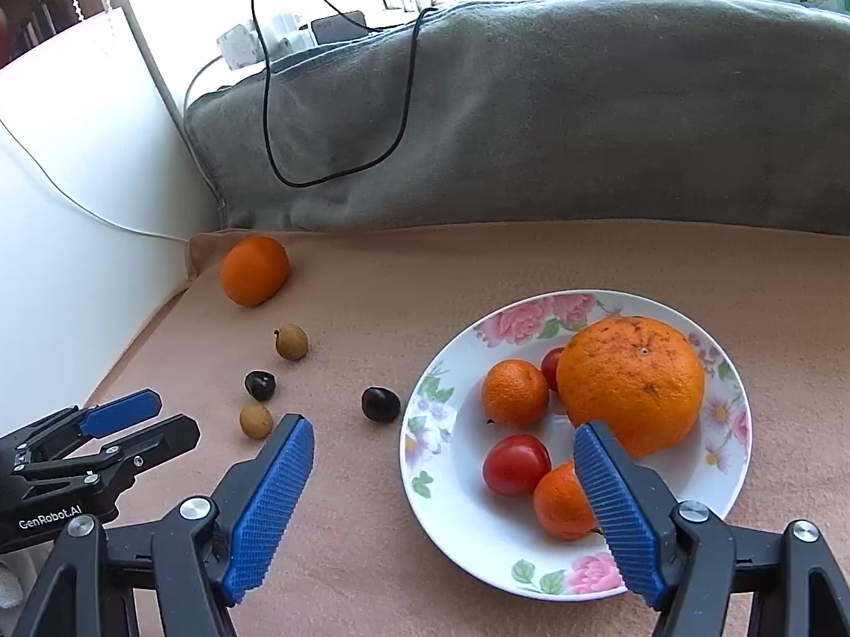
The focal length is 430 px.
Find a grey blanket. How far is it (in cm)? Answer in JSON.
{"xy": [577, 109], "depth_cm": 25.8}
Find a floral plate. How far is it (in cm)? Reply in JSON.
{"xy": [459, 534], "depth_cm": 17.4}
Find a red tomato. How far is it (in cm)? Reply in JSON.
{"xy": [516, 464], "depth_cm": 18.9}
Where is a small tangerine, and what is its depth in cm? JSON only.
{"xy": [514, 392], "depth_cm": 21.4}
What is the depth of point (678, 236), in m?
0.29
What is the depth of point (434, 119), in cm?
30.9
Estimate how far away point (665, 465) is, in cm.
18.0
